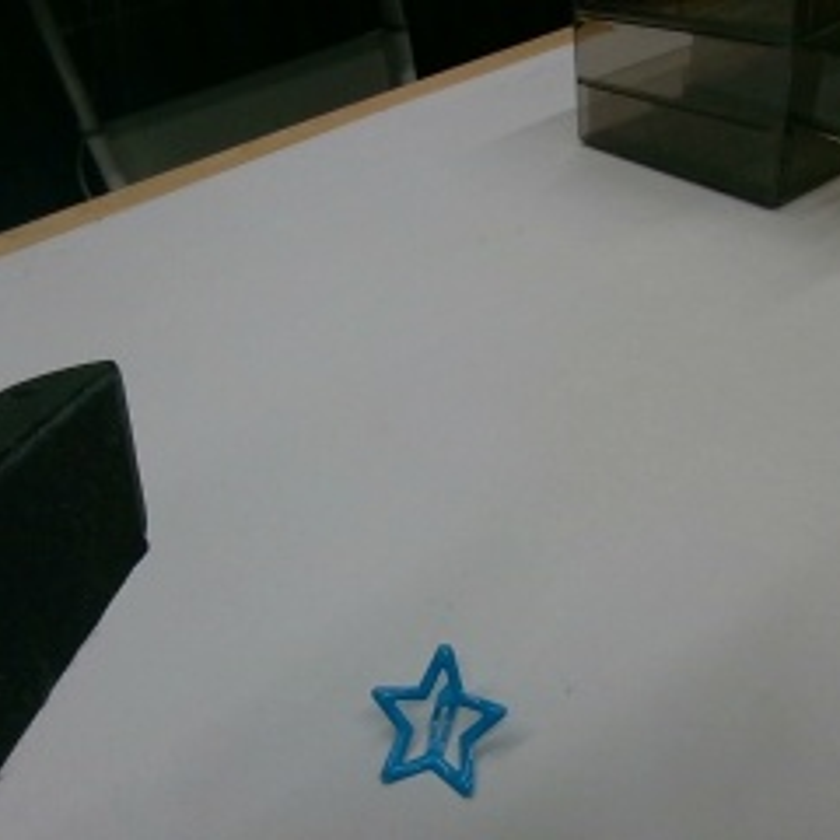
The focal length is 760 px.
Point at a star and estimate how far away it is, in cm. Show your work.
Location: (449, 698)
Edges: (408, 776), (455, 662)
Span in pixels = sqrt((455 - 408)^2 + (776 - 662)^2) = 123 px
True span ≈ 2.7 cm
Distance = focal length * true span / span in pixels = 760 * 2.7 / 123 = 16.7 cm
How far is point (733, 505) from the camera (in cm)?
21.6
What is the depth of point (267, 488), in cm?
25.3
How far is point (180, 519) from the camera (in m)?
0.247
